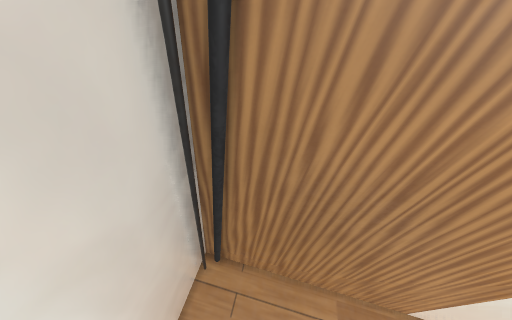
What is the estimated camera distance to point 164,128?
438 millimetres

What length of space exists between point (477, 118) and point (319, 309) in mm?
1382

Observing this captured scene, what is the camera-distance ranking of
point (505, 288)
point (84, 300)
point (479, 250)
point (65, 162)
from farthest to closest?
point (505, 288)
point (479, 250)
point (84, 300)
point (65, 162)

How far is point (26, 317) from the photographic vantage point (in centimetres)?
24.6

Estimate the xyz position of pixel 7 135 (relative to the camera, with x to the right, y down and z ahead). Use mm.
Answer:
(-252, -25, 183)

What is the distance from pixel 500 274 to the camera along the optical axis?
72.1 centimetres

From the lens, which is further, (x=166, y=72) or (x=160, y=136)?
(x=160, y=136)

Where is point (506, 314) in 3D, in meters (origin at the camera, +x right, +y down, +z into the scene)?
(1.306, 0.805, 0.937)

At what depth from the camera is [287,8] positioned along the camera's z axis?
0.331 m

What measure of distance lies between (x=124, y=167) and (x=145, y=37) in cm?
23.8

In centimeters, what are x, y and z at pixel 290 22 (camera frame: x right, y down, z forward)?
(6.6, -26.3, 34.4)

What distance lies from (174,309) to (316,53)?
4.215 feet

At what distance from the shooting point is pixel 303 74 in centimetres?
39.9

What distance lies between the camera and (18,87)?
0.181m

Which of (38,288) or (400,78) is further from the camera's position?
(400,78)

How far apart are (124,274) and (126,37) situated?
0.509m

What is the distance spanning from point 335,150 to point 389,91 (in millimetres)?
184

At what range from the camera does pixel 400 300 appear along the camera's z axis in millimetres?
1133

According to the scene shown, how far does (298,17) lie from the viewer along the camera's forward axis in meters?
0.336

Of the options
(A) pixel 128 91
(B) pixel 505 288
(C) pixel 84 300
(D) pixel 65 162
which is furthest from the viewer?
(B) pixel 505 288

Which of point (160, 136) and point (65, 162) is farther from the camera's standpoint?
point (160, 136)

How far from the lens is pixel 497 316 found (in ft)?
3.203

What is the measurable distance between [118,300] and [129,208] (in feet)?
0.830
